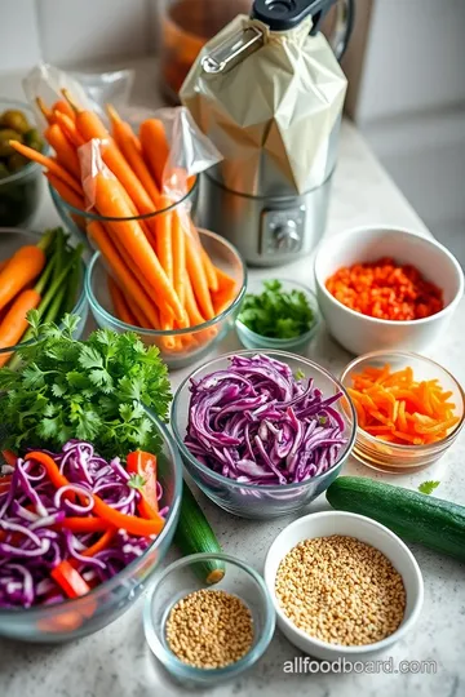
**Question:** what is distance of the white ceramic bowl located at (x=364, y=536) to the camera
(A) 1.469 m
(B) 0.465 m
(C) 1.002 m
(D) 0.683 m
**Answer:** (C) 1.002 m

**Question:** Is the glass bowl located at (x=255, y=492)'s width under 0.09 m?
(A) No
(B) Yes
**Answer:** (A) No

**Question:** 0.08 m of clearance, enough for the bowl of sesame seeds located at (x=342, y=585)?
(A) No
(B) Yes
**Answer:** (A) No

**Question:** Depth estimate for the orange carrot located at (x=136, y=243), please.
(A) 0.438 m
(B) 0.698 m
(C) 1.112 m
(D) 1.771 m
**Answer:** (C) 1.112 m

